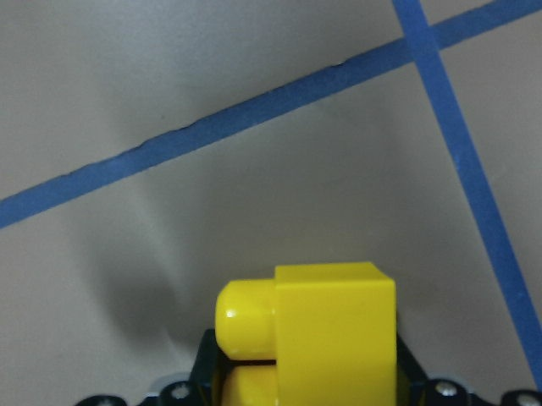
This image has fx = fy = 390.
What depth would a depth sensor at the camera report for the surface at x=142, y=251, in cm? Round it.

Its depth is about 15 cm.

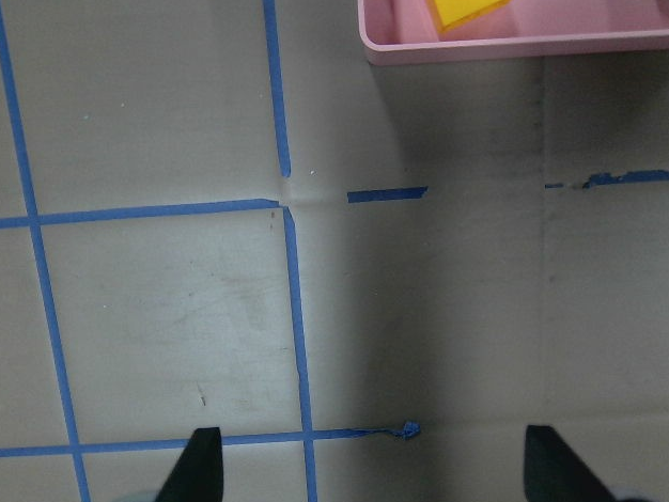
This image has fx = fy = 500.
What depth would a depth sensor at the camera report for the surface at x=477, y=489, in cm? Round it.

Its depth is about 51 cm.

